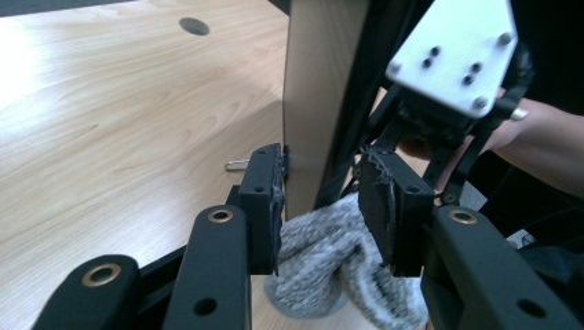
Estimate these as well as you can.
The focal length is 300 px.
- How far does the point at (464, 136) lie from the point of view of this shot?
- 18 cm.
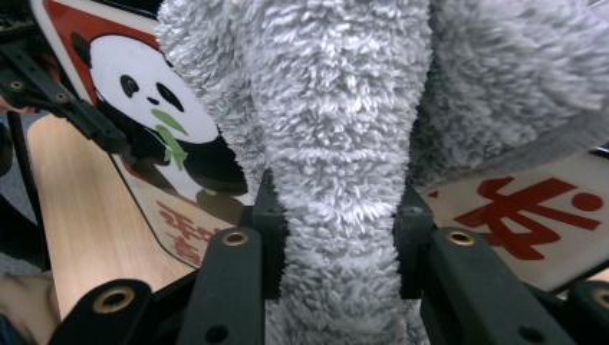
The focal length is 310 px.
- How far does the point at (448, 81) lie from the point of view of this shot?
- 7 cm.
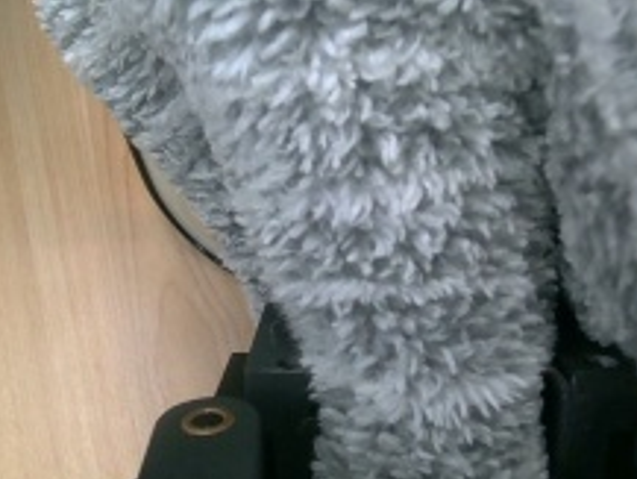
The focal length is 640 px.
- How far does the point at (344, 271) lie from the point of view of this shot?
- 7 cm.
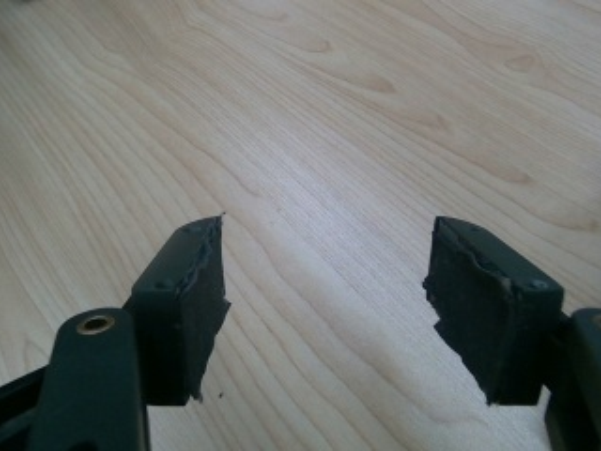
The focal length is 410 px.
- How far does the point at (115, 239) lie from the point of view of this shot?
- 21 cm.
